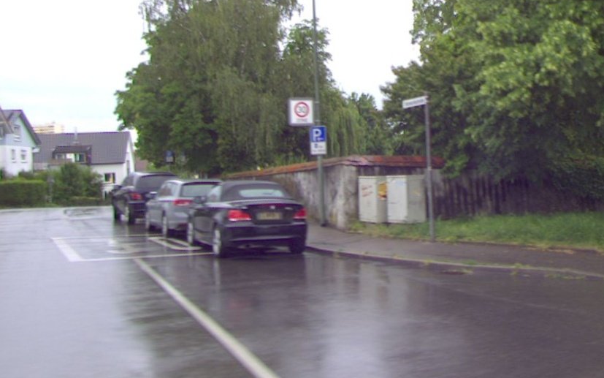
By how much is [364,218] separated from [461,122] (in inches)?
148

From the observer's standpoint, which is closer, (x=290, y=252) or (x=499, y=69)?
(x=499, y=69)

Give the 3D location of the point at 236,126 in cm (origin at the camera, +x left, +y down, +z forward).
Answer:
(333, -316, 3830)

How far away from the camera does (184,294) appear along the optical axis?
9.56 m

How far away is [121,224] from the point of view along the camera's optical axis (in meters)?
26.6

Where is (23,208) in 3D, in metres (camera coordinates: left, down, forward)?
(21.60, 1.39, 59.55)

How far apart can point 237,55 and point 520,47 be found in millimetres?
26287

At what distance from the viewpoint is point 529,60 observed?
11836 mm

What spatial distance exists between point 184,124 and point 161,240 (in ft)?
73.9

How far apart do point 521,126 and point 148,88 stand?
31.7 meters

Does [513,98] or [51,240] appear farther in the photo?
[51,240]

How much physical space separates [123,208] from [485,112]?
14727 millimetres

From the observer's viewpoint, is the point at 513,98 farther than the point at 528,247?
No

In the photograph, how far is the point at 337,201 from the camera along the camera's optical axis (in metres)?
17.8

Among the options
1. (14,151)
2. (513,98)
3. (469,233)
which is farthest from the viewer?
(14,151)

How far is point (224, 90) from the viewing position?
3472 cm

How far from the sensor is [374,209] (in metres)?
16.5

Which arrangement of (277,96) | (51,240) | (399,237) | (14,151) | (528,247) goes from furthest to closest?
(14,151) > (277,96) > (51,240) > (399,237) > (528,247)

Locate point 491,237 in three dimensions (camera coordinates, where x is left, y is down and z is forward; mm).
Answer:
(-3677, 913, 13691)

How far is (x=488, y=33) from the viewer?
41.3 ft

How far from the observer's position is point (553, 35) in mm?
11567

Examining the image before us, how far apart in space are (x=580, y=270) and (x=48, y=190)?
70.4m

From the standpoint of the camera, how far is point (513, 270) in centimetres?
1126
